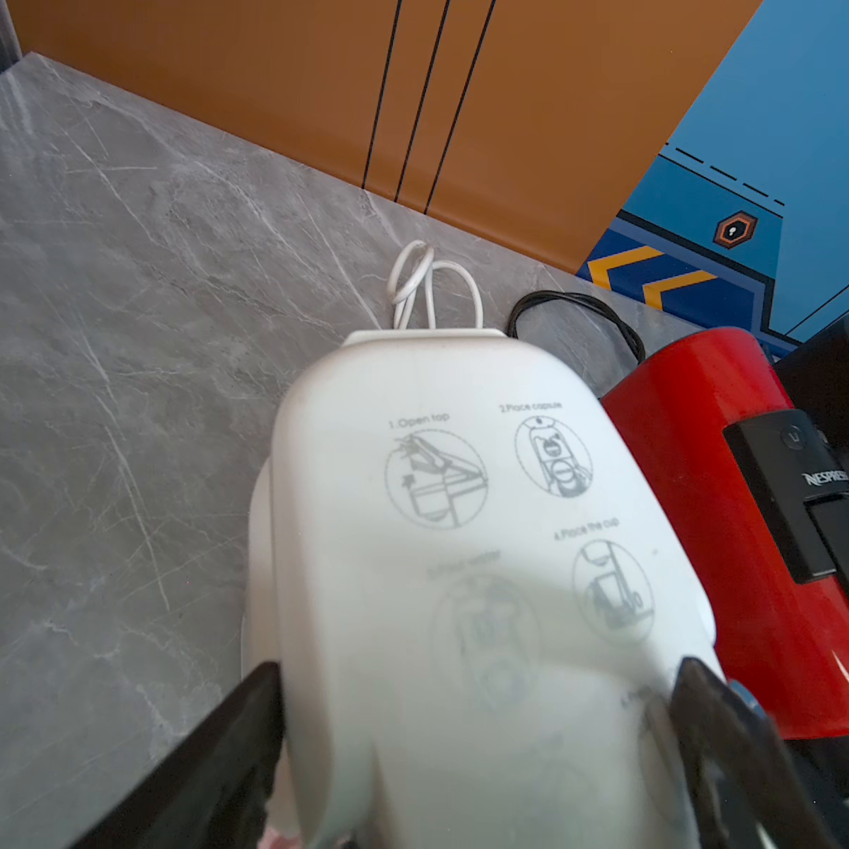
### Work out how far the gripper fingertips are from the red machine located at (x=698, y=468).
183 millimeters away.

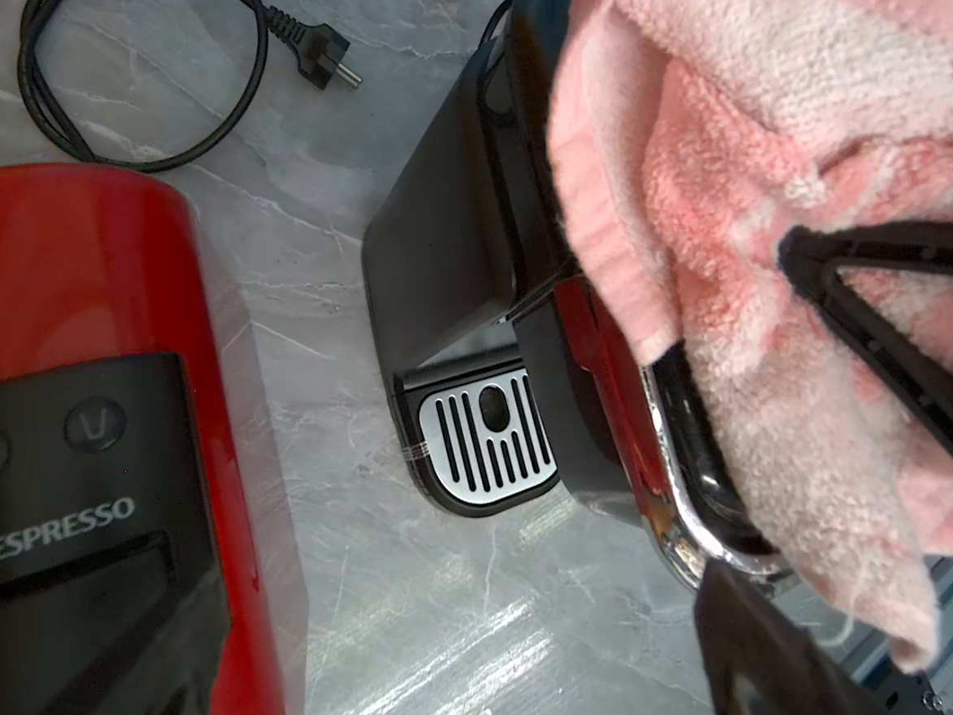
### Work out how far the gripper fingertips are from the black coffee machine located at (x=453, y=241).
157 millimeters away.

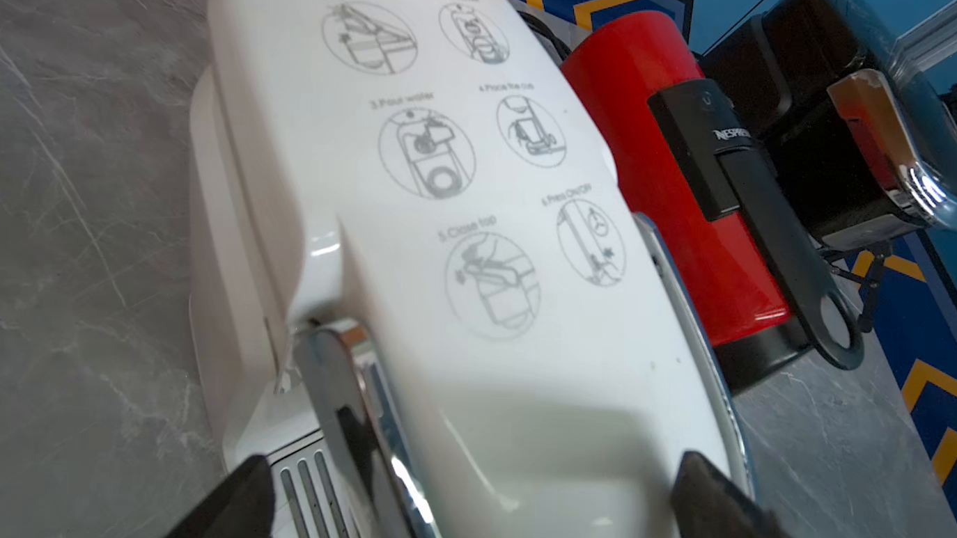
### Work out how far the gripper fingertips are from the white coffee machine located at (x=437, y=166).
64 millimeters away.

